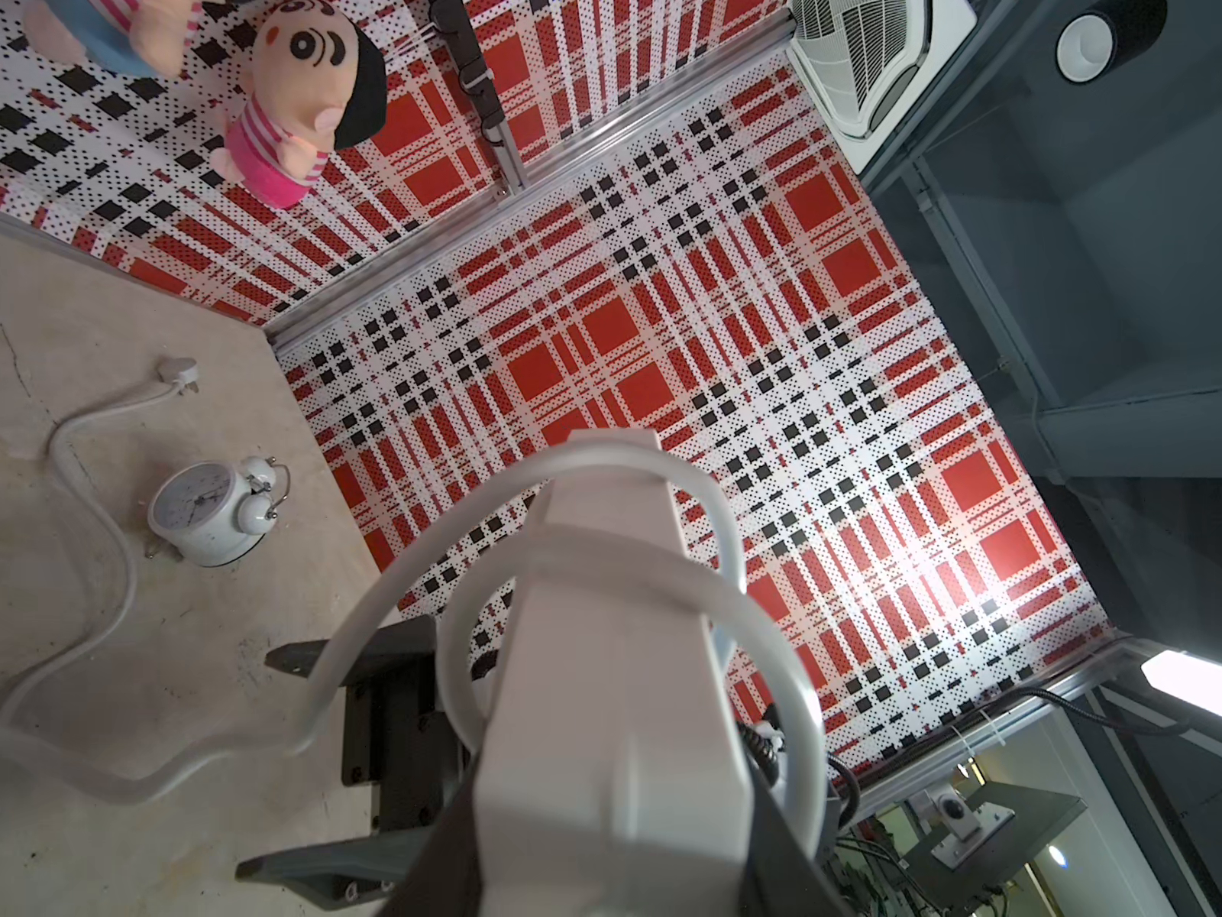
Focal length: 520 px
> Determine the physical width of the white alarm clock. [inches] Round it. Reply in plain English.
Close to 4 inches.
